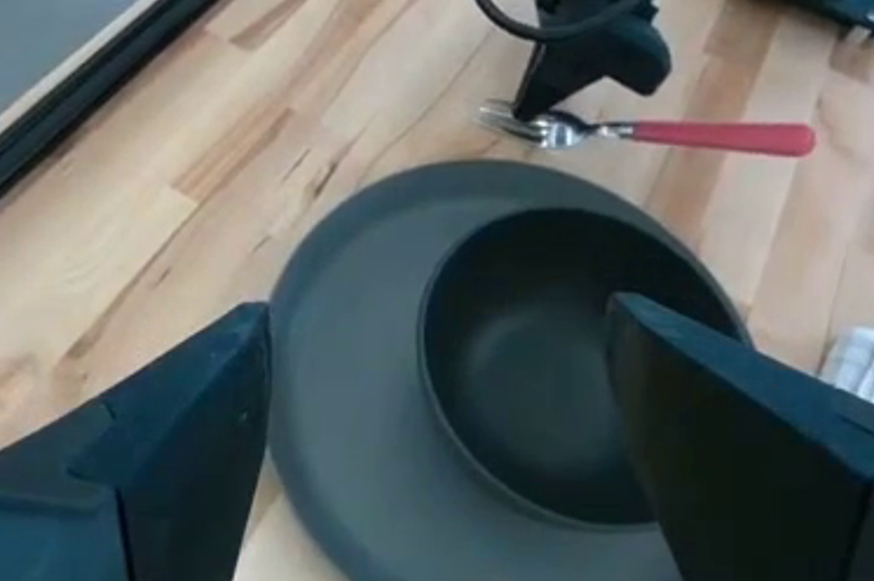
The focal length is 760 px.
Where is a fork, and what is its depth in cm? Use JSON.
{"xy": [554, 132], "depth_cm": 50.0}
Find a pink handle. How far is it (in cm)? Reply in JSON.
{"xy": [783, 141], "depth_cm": 51.4}
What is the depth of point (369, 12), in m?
0.553
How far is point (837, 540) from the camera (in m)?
0.061
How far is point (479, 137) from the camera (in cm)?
49.8
